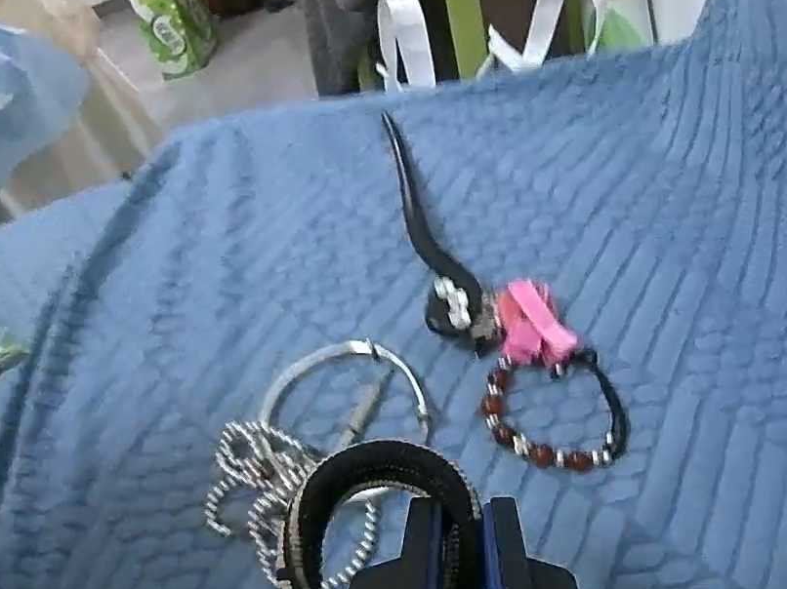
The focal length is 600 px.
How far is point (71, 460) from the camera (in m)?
0.223
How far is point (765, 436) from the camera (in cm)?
19.9
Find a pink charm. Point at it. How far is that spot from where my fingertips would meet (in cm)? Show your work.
Where the fingertips would meet: at (457, 526), depth ~ 12.9 cm
Pink charm: at (532, 333), depth ~ 22.2 cm
Ahead = object depth - fingertip depth = 22.2 - 12.9 = 9.3 cm
Right of the fingertips ~ 2.9 cm
Down from the fingertips ~ -4.7 cm
Straight-line distance = sqrt(ahead**2 + right**2 + down**2) = sqrt(9.3**2 + 2.9**2 + (-4.7)**2) = 10.8 cm
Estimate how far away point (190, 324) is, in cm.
25.6
